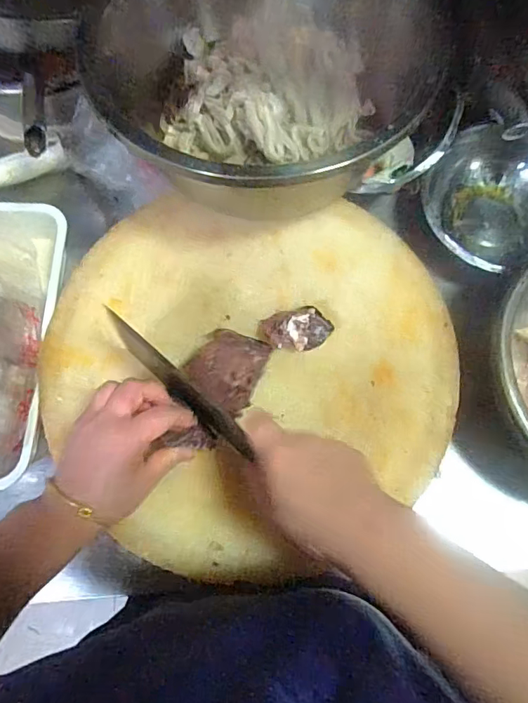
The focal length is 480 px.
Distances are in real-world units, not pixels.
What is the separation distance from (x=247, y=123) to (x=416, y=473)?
0.381 m

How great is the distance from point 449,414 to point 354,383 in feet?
0.308

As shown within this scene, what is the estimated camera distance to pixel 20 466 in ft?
1.525

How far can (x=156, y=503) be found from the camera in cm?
44.4

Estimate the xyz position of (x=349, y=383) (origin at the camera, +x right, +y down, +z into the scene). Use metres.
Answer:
(0.086, 0.032, 0.484)

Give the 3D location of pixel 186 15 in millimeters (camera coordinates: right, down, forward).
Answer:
(-86, -373, 532)

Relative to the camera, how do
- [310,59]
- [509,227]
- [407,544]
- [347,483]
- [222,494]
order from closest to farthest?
[407,544] → [347,483] → [222,494] → [310,59] → [509,227]

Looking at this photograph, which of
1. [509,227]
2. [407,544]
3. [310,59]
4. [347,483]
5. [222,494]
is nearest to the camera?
[407,544]

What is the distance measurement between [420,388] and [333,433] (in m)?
0.096

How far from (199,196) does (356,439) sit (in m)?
0.308

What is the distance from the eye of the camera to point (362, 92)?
53.7cm

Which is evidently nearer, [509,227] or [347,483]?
[347,483]

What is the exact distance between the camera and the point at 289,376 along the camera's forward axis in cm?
49.2

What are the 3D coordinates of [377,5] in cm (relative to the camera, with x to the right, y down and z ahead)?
(12.7, -38.8, 53.8)

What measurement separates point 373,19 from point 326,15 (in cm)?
5.5

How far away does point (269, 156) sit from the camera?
48.4 cm

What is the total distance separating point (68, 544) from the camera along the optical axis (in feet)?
1.170

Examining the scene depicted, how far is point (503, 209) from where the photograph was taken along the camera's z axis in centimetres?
59.2

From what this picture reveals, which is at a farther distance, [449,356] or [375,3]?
[375,3]

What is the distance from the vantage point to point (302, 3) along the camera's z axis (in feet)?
1.729

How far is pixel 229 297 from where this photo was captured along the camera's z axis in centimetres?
50.9

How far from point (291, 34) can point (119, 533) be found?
0.540 m

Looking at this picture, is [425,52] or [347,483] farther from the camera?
[425,52]
